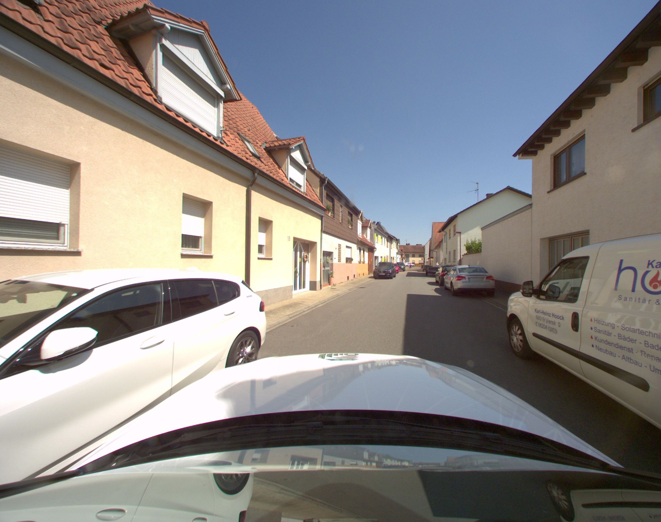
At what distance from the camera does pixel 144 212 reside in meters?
4.54

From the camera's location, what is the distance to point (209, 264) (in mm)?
6013

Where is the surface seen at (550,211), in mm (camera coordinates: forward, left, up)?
(8659, -7535, 1668)

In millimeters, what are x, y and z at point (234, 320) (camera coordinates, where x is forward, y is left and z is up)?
(3144, 1273, -759)

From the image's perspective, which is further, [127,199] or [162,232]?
[162,232]

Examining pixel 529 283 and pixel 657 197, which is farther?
pixel 657 197

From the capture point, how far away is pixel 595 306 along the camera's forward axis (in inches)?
94.9

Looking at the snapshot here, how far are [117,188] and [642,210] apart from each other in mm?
10174

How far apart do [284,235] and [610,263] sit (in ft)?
27.9

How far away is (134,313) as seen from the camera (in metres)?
2.65

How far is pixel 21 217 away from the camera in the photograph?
3286 millimetres

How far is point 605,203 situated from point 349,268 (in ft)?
48.8

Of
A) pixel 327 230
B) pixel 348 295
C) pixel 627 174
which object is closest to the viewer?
pixel 627 174

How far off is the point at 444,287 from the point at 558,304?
42.4 feet

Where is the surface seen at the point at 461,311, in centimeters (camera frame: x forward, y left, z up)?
(783, -401, -161)

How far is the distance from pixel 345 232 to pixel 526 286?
1521 cm

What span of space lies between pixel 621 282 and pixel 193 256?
262 inches

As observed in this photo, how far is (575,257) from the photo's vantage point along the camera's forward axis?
9.30 ft

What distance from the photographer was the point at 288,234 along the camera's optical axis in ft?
32.4

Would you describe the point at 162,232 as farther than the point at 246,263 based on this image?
No

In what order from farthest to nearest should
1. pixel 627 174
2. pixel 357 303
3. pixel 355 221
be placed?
pixel 355 221 → pixel 357 303 → pixel 627 174

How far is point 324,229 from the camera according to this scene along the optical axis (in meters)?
13.9

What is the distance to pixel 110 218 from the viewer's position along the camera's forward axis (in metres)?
4.02
